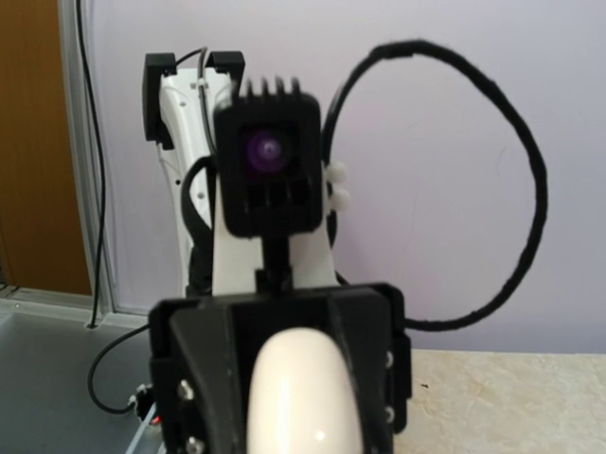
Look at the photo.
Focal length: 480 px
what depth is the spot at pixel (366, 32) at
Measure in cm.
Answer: 61.6 cm
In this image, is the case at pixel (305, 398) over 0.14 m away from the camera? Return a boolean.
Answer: false
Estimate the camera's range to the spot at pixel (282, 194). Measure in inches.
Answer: 6.4 in
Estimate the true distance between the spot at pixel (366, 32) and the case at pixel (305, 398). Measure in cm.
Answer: 60.6 cm
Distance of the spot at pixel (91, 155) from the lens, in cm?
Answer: 71.5 cm
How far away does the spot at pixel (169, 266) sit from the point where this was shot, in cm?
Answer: 77.3 cm
